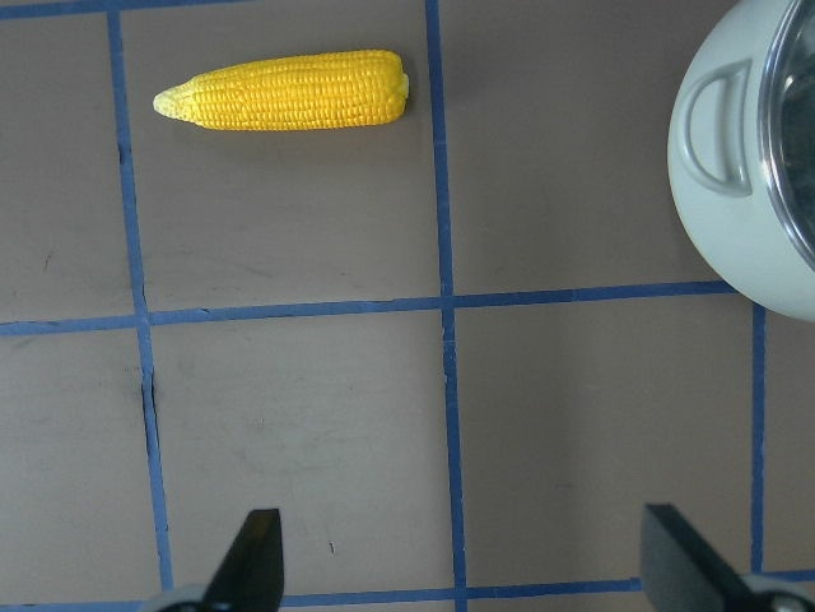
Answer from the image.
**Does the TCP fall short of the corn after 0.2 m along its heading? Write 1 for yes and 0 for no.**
1

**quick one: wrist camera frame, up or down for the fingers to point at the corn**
up

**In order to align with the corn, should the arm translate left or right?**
left

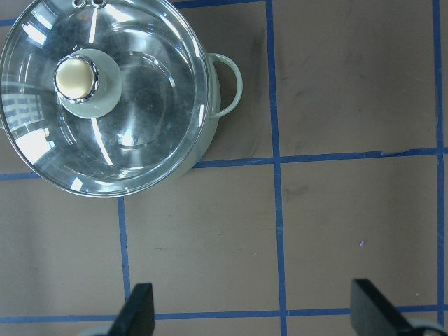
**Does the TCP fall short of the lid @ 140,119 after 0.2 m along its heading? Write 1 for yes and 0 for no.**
1

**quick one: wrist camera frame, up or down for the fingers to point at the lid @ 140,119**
up

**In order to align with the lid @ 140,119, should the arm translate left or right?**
left

